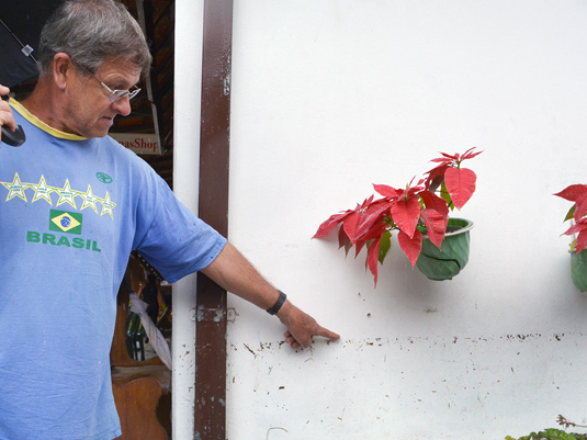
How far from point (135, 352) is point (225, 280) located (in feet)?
5.58

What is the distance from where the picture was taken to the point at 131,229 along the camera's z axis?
66.6 inches

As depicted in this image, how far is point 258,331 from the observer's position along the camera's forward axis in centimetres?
204

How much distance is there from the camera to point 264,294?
1909 millimetres

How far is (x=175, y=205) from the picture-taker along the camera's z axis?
1.82 metres

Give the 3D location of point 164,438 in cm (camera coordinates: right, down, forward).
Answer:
(-68, 114, 295)

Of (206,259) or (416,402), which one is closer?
(206,259)

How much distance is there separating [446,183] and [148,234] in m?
0.96

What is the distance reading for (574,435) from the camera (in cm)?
200

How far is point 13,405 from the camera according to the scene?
1.36m

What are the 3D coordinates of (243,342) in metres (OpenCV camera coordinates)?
(-0.18, 0.44, 2.03)

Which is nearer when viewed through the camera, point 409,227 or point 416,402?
point 409,227

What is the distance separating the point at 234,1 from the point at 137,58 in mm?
688

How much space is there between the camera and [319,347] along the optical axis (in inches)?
82.3

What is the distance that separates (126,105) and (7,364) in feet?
2.46

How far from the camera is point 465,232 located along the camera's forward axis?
195 centimetres

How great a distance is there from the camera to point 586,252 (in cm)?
216

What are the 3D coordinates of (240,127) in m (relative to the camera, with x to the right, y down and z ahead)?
(-0.19, -0.34, 2.08)

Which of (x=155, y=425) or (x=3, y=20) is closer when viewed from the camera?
(x=3, y=20)

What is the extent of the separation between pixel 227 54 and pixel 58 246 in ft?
3.15

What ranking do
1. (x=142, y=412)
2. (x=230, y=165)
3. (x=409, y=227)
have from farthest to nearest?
(x=142, y=412), (x=230, y=165), (x=409, y=227)

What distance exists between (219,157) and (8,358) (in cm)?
95

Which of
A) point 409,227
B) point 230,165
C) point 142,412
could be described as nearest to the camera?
point 409,227
